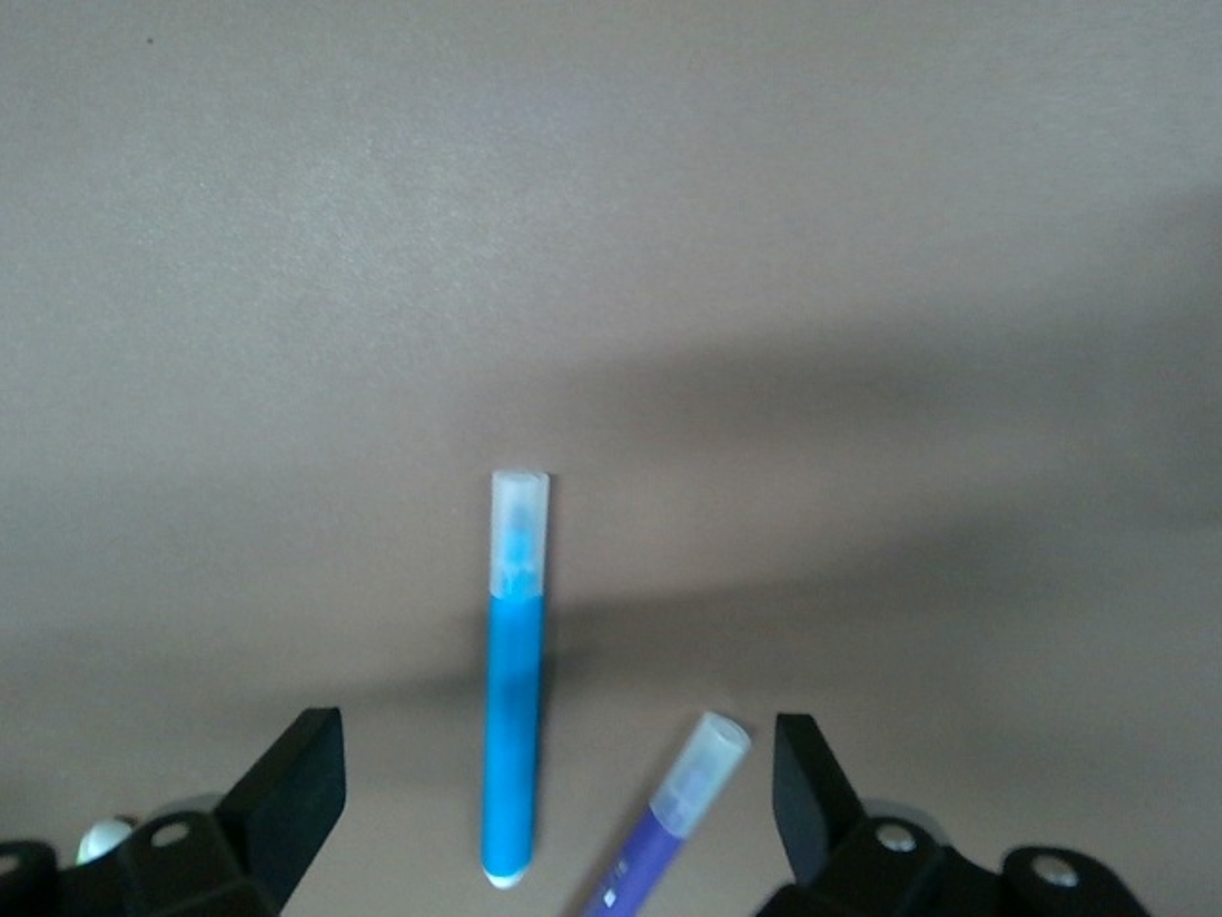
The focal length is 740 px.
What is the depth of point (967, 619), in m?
0.218
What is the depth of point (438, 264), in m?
0.202
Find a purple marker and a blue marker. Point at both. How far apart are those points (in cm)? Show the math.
Purple marker: at (669, 830), depth ≈ 22.6 cm
Blue marker: at (512, 726), depth ≈ 21.9 cm
Difference across the image ≈ 5.8 cm
Depth difference = 22.6 − 21.9 = 0.7 cm
Straight-line distance = √(difference across the image² + depth difference²) = √(5.8² + 0.7²) = 5.8 cm
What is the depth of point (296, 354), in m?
0.208
